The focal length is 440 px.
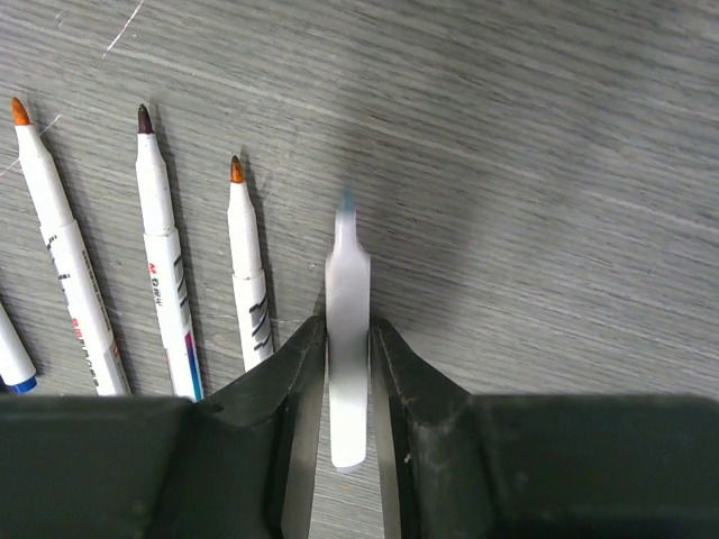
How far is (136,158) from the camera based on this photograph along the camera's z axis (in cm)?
12.9

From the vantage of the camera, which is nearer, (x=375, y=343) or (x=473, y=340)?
(x=375, y=343)

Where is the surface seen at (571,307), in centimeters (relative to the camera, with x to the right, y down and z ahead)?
(7.0, 1.0, 14.1)

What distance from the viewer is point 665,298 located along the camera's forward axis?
0.137 meters

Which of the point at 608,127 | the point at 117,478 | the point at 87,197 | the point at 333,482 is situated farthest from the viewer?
the point at 333,482

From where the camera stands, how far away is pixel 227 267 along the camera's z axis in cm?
14.4

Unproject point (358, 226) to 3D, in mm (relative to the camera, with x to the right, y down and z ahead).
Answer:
(2, -15, 134)

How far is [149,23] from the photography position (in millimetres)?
112

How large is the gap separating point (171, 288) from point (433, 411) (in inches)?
3.94

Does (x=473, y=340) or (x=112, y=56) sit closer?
(x=112, y=56)

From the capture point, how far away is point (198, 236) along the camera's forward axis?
13.9 centimetres

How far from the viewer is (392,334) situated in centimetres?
12.3

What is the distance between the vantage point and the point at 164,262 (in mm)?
135

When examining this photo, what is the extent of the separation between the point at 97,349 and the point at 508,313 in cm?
14.0

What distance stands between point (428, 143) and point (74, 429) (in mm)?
108

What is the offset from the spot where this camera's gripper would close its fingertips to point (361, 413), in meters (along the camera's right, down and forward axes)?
(0.005, 0.029, 0.000)

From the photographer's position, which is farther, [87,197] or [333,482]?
[333,482]

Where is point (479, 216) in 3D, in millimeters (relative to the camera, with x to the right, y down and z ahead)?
(37, -17, 129)

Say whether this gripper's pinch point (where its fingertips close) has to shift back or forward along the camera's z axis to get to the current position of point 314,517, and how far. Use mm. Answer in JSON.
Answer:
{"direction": "forward", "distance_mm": 51}

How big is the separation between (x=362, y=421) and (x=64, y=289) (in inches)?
4.23

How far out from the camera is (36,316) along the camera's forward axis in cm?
15.9

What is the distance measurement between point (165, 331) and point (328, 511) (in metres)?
0.114

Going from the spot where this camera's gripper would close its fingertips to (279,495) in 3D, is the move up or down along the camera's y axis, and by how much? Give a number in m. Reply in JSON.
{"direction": "down", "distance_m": 0.018}

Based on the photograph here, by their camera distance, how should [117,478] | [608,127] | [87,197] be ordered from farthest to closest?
[87,197] → [608,127] → [117,478]

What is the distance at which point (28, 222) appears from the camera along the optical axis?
14.2cm

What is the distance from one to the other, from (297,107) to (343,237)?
0.123 feet

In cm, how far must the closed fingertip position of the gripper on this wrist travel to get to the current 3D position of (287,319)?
2.1
